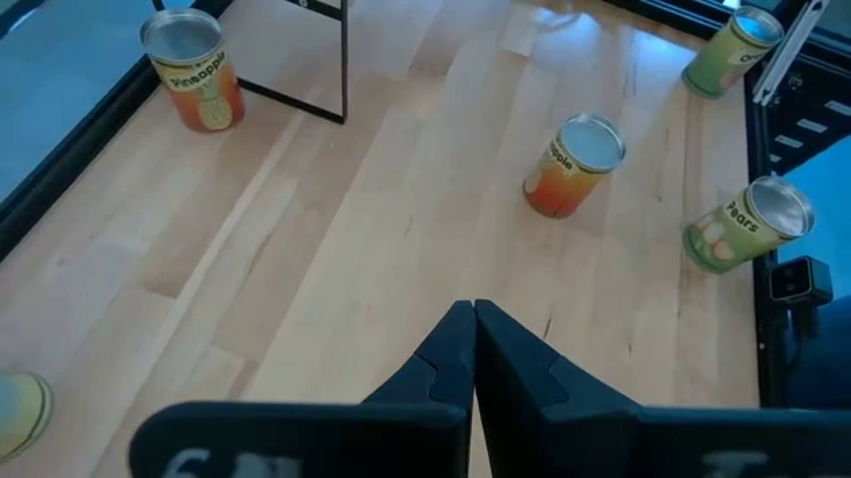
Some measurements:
<question>Scanning the photo from its left edge to its right, does the centre come before or after the orange can @ 587,150?</question>
<answer>before</answer>
<question>Would moving the green-labelled can @ 766,218 rightward in the camera view bring it horizontally closer to the orange can @ 587,150?</question>
<answer>no</answer>
